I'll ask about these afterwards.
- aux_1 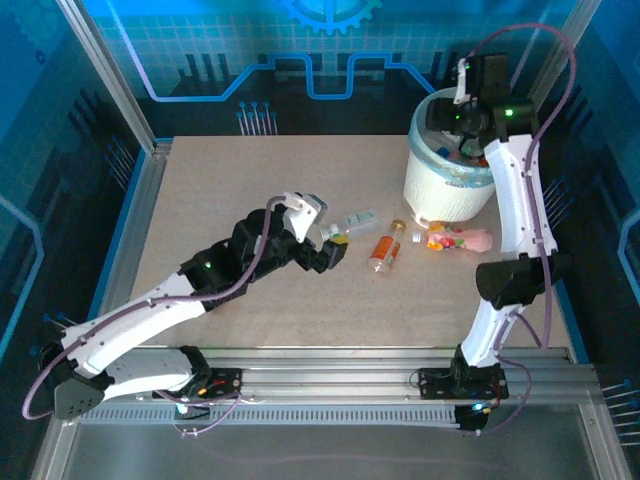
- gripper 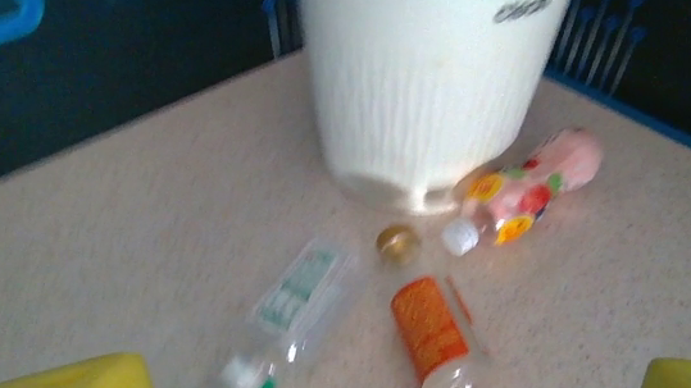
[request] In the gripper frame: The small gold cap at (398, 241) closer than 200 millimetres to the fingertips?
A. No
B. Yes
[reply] A. No
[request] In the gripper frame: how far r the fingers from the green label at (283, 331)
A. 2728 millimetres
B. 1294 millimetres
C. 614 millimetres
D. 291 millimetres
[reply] D. 291 millimetres
